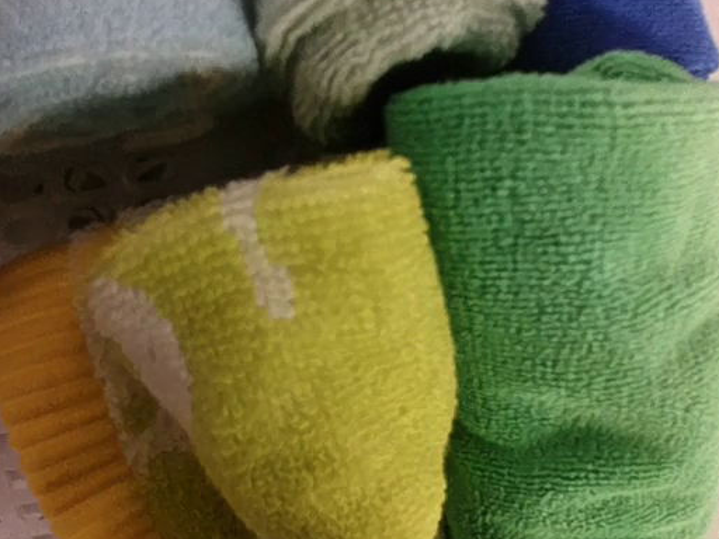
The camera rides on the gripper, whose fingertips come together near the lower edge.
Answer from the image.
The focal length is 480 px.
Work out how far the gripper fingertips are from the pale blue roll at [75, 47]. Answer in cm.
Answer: 9.9
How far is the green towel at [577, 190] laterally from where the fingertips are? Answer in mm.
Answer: right: 28
